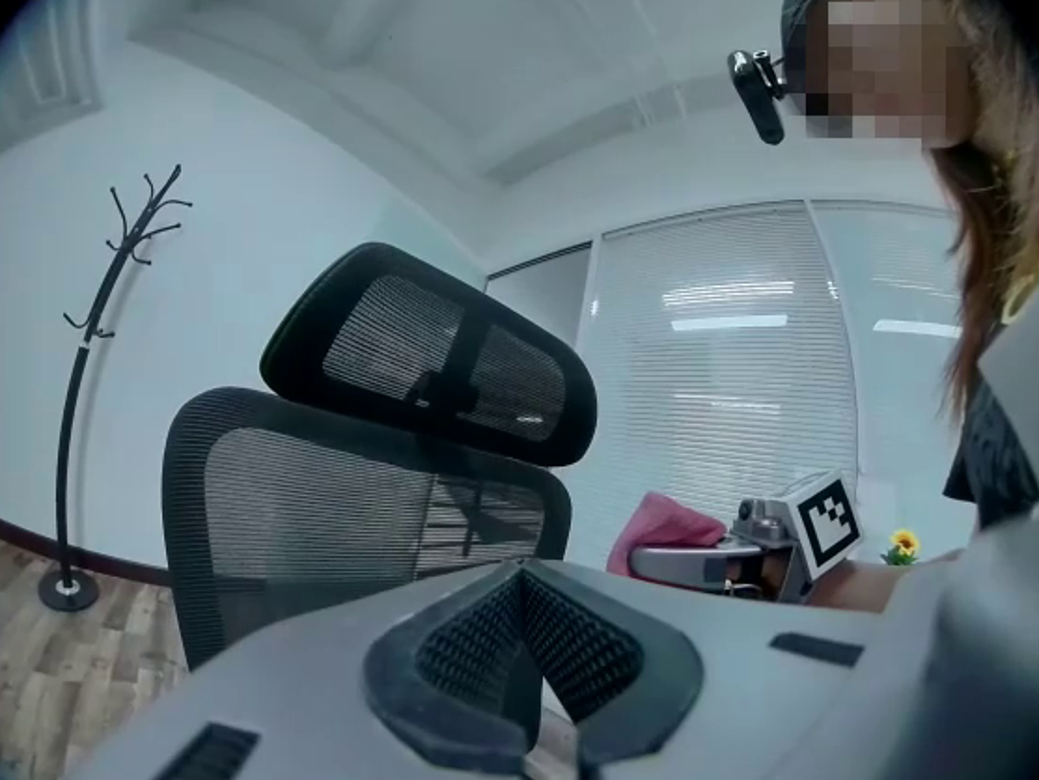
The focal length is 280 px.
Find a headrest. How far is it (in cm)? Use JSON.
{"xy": [388, 340], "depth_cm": 23.8}
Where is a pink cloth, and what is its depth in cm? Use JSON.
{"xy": [663, 519], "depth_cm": 20.6}
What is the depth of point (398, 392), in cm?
26.1
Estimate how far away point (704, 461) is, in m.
0.90
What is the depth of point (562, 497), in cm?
47.4
